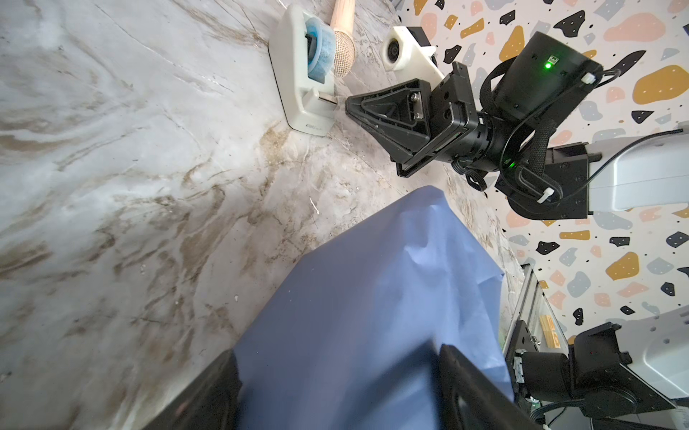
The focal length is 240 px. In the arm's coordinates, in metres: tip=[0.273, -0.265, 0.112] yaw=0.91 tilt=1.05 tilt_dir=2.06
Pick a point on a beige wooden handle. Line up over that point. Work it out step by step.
Beige wooden handle: at (343, 14)
Where the gripper would land: (337, 366)
Error right in the picture ≈ 0.055 m
Error up in the picture ≈ 0.421 m
Picture right, in the arm's axes = (cos(yaw), sin(yaw)) = (cos(0.91), sin(0.91)) = (0.614, 0.790)
Picture up, in the arm's axes = (-sin(yaw), cos(yaw)) = (-0.790, 0.614)
Move = error right * picture right + error up * picture up = 0.055 * (0.614, 0.790) + 0.421 * (-0.790, 0.614) = (-0.299, 0.302) m
Target = tip + move = (0.273, -0.265) + (-0.299, 0.302) = (-0.026, 0.037) m
Distance to move = sqrt((-0.299)^2 + 0.302^2) = 0.425 m
Lined up to begin with (within 0.02 m)? 0.425 >= 0.02, so no
